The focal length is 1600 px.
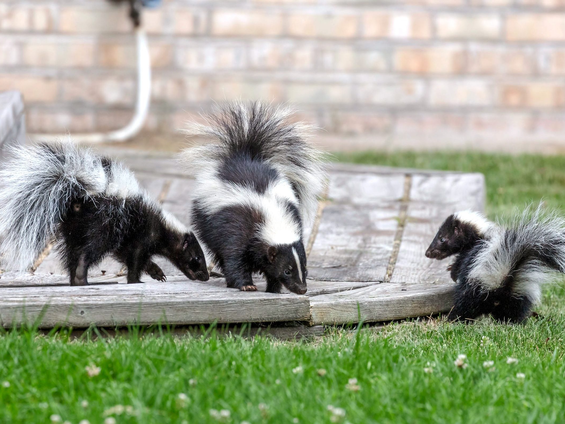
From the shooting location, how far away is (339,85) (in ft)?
64.0

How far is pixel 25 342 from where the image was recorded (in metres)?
6.08

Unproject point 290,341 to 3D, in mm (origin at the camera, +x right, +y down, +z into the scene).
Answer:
(36, 599, 7434)

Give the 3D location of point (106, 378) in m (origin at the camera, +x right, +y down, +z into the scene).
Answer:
(-0.63, 0.60, 5.74)

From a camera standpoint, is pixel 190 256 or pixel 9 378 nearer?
pixel 9 378

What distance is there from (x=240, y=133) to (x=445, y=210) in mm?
3384

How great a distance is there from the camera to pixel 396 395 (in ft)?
18.3

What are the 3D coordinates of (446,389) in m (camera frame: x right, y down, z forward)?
(0.58, 0.63, 5.70)

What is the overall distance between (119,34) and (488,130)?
4.67m

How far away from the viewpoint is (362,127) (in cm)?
1994

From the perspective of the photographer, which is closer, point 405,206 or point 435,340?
point 435,340

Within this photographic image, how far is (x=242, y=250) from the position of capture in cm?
818

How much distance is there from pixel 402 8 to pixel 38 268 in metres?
10.5

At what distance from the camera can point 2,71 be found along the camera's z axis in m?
19.0

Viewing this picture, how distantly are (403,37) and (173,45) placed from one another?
2.76m

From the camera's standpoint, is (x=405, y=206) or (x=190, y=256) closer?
(x=190, y=256)

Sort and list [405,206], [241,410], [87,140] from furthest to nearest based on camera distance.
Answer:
1. [87,140]
2. [405,206]
3. [241,410]

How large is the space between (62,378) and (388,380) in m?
1.18

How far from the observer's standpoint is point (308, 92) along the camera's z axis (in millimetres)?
19485

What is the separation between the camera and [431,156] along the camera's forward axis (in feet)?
56.7

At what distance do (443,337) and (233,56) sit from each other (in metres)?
12.0

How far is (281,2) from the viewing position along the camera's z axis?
19.0 m

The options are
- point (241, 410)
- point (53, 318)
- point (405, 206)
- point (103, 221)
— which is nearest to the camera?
point (241, 410)
